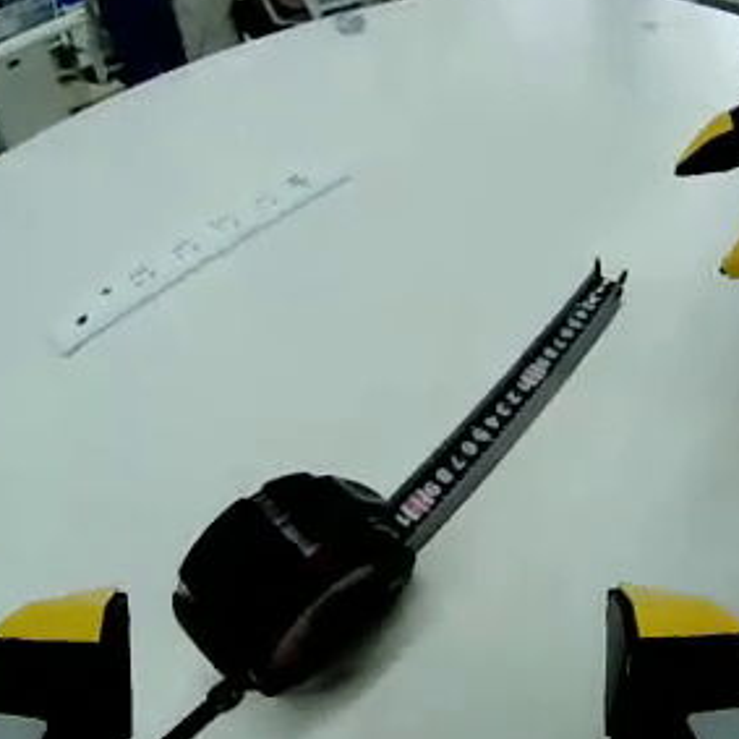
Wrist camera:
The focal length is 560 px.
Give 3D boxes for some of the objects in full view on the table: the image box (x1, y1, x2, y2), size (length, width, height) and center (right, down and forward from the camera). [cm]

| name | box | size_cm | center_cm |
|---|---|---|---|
| small black object | [172, 473, 415, 695] | [8.1, 4.3, 8.3] | [-2.5, 8.5, 19.4] |

